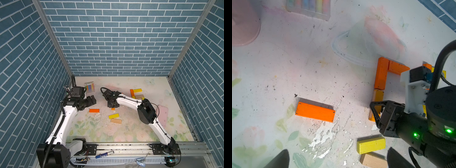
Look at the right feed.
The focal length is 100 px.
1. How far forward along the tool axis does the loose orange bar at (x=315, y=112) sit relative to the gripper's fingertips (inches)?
The loose orange bar at (x=315, y=112): 5.2 in.
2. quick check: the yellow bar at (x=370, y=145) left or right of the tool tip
My answer: right.
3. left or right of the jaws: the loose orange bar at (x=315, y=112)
My answer: left.
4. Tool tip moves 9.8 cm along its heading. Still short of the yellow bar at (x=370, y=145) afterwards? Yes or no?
Yes
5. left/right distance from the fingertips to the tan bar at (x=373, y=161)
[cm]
Just about 10.1 cm right.
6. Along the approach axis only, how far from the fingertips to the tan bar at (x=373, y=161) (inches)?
Something like 4.6 in.
